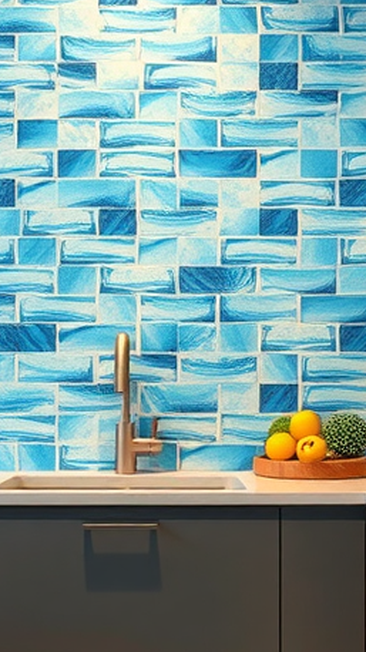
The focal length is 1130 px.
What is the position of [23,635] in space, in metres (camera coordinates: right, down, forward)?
(-0.34, 0.67, 2.41)

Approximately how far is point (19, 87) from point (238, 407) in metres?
1.02

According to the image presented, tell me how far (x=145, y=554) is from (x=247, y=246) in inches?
36.3

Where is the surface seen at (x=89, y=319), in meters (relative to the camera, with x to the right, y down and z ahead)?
(-0.25, -0.02, 2.95)

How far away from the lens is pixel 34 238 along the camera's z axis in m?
2.95

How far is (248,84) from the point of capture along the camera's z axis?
2992mm

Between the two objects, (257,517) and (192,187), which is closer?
(257,517)

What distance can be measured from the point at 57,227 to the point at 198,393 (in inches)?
22.5

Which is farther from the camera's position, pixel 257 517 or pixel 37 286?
pixel 37 286

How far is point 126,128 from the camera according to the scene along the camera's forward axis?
297 centimetres

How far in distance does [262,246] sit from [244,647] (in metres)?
1.06

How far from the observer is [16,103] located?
297 centimetres

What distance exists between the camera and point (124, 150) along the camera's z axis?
2970 millimetres

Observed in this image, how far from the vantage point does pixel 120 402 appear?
116 inches

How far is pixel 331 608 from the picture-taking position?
7.96 ft

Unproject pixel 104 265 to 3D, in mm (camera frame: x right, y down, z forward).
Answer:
(-205, -157, 2955)

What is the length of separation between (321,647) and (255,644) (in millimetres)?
140

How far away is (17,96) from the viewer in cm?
297

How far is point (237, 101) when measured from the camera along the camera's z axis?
2986mm

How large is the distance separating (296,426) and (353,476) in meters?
0.18
